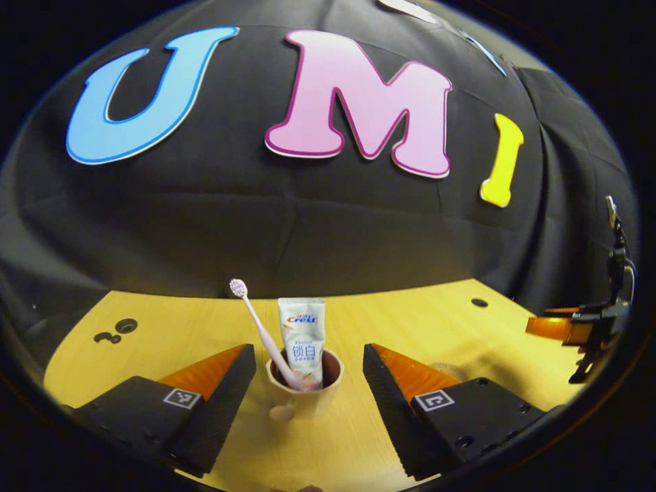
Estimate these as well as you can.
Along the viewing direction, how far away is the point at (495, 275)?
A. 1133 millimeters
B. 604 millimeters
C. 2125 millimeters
B
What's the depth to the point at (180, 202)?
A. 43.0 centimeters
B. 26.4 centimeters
B
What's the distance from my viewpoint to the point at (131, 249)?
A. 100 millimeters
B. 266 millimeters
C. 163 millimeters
B
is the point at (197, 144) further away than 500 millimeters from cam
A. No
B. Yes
A
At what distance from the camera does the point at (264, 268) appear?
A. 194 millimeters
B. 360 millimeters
B
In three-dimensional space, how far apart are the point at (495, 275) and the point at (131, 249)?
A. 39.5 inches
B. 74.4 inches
A
